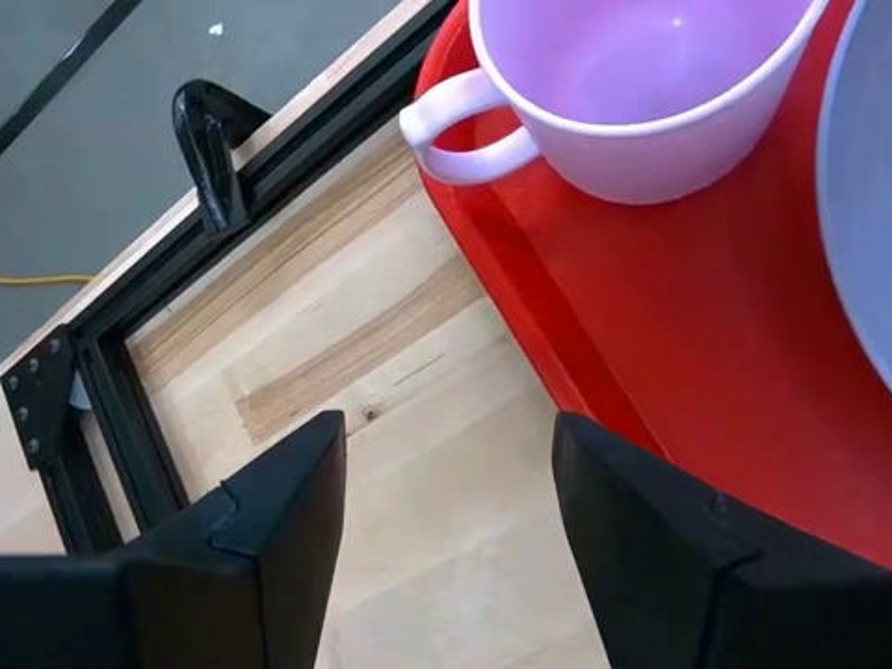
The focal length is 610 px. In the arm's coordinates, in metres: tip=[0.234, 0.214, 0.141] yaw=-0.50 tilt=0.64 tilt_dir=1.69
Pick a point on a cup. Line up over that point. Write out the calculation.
Cup: at (642, 82)
Where the gripper would land: (573, 439)
Error right in the picture ≈ 0.035 m
Error up in the picture ≈ 0.132 m
Picture right, in the arm's axes = (cos(yaw), sin(yaw)) = (cos(-0.50), sin(-0.50)) = (0.878, -0.479)
Picture up, in the arm's axes = (-sin(yaw), cos(yaw)) = (0.479, 0.878)
Move = error right * picture right + error up * picture up = 0.035 * (0.878, -0.479) + 0.132 * (0.479, 0.878) = (0.094, 0.099) m
Target = tip + move = (0.234, 0.214) + (0.094, 0.099) = (0.328, 0.313) m
Length of the move = sqrt(0.094^2 + 0.099^2) = 0.137 m
Lined up before moving (within 0.02 m)? 0.137 >= 0.02, so no
